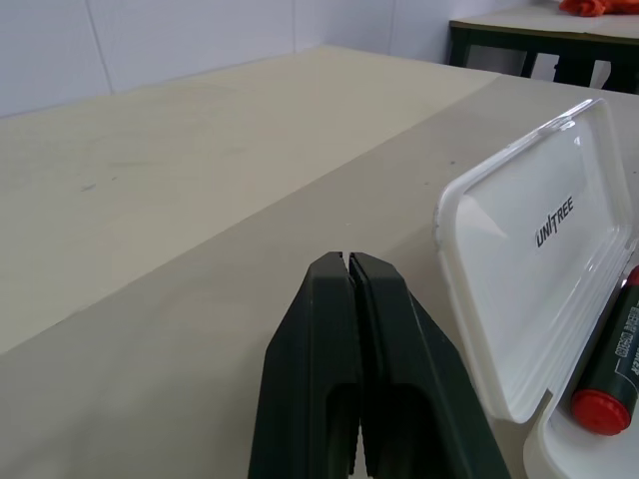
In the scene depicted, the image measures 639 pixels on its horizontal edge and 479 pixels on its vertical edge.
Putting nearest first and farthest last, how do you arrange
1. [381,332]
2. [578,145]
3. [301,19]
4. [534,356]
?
[381,332] → [534,356] → [578,145] → [301,19]

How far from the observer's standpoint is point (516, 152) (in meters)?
0.16

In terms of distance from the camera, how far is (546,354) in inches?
6.17

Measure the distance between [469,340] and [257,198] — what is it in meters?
0.21

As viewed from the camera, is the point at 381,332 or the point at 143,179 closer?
the point at 381,332

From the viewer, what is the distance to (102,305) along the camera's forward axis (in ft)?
0.65

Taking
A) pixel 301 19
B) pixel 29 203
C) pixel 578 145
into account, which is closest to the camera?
pixel 578 145

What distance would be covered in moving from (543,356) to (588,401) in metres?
0.02

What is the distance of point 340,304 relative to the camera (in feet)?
0.23

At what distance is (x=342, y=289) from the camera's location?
0.07m

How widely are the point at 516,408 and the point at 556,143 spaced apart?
0.13 m

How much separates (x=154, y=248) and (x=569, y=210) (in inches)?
9.13

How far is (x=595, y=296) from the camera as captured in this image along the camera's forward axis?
0.619ft

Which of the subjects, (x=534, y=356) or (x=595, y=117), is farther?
(x=595, y=117)

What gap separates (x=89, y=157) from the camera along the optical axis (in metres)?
0.37

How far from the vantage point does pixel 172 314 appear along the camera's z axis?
19.2 centimetres

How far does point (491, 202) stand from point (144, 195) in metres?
0.25

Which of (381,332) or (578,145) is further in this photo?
(578,145)

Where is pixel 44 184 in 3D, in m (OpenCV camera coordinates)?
(-0.220, -0.047, 0.317)

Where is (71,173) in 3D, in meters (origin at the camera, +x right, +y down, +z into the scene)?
(-0.209, -0.059, 0.336)

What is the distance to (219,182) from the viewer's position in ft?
1.05

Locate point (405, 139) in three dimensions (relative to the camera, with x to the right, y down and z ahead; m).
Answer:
(0.094, -0.108, 0.410)

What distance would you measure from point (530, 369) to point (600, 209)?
0.13m
